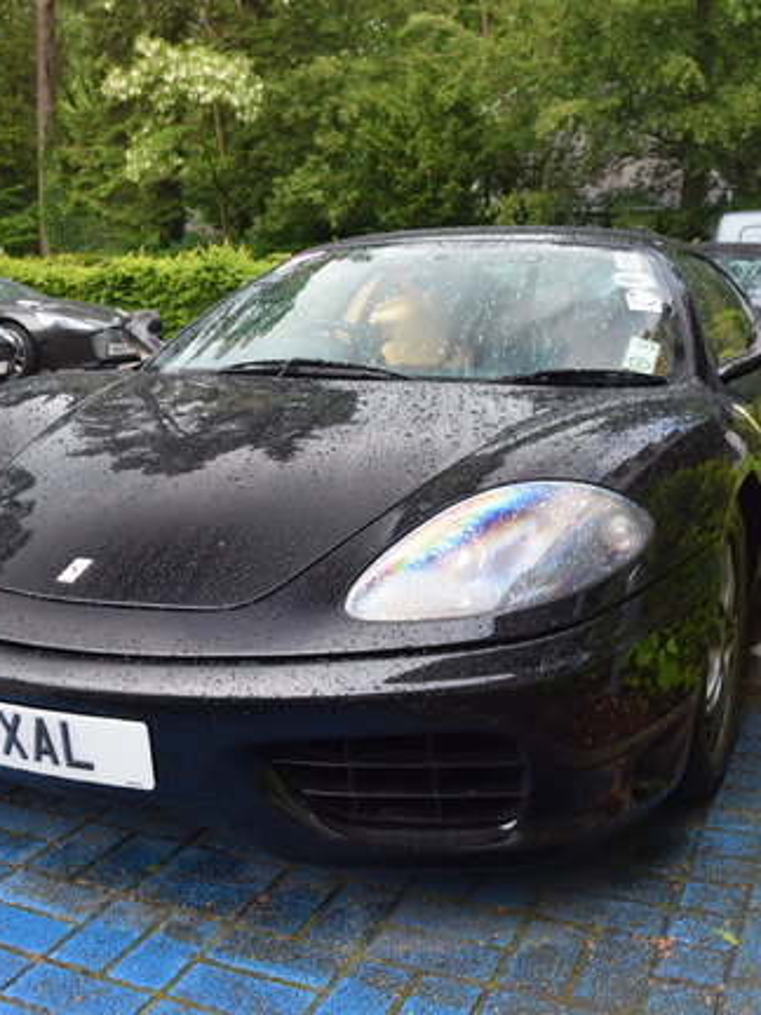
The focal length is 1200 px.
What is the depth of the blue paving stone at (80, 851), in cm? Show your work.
Opposite edges: (36, 873), (131, 830)
True size ≈ 23.1 cm
Size in pixels = √((131 - 36)² + (873 - 830)²) = 104 px
Distance from the camera = focal length × true size / size in pixels = 1200 × 23.1 / 104 = 266.5 cm
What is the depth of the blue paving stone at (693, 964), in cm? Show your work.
Opposite edges: (657, 956), (728, 965)
True size ≈ 13.1 cm
Size in pixels = √((728 - 657)² + (965 - 956)²) = 72 px
Distance from the camera = focal length × true size / size in pixels = 1200 × 13.1 / 72 = 218.3 cm
